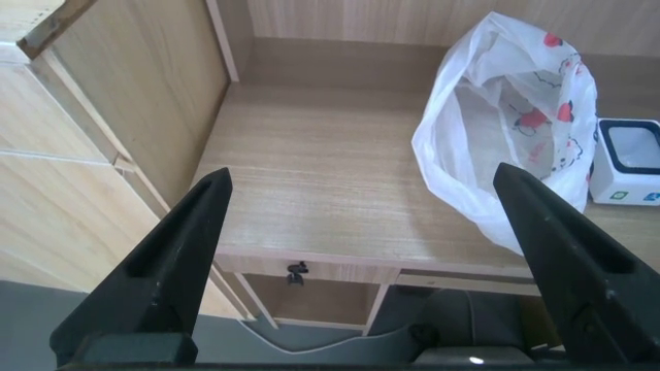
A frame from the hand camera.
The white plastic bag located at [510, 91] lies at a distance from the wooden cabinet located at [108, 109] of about 592 millimetres.
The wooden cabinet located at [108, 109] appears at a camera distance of 360 millimetres.
